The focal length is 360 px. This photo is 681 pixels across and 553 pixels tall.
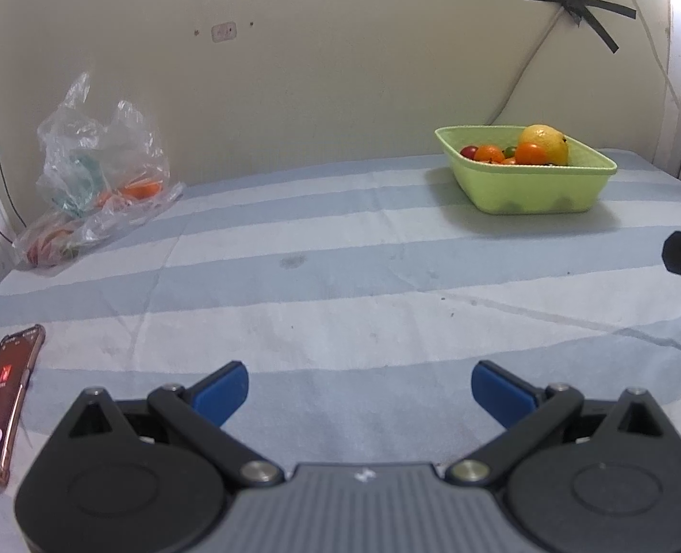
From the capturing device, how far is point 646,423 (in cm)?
6.0

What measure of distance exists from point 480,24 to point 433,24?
69mm

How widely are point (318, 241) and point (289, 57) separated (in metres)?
0.29

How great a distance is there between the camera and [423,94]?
447mm

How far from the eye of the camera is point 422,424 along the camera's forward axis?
0.17 metres

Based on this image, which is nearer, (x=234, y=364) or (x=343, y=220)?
(x=234, y=364)

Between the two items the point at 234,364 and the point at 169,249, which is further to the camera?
the point at 169,249

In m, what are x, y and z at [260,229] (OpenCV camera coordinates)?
(-0.081, -0.047, 0.348)

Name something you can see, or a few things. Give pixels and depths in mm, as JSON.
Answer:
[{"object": "plastic bag", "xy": [102, 168], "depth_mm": 421}]

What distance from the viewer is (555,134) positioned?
33.2 cm

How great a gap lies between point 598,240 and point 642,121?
448 mm

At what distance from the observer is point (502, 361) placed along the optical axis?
0.612ft

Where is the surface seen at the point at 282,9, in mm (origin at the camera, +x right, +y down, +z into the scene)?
(-83, -351, 368)

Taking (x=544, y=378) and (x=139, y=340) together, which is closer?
(x=544, y=378)

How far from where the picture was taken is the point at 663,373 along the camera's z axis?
14.8 centimetres

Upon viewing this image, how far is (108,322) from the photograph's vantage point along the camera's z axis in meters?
0.26

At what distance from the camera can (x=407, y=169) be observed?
1.440 ft

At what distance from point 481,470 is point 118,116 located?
549 mm
